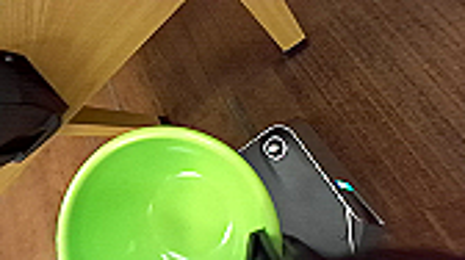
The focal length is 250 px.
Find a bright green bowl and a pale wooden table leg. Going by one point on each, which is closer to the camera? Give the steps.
Bright green bowl: at (167, 200), depth ≈ 16.3 cm
Pale wooden table leg: at (269, 12), depth ≈ 62.5 cm
Depths: 16.3 < 62.5
Closer: bright green bowl
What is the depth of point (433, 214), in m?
0.67
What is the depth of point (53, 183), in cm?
171.2
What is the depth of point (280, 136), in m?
0.60
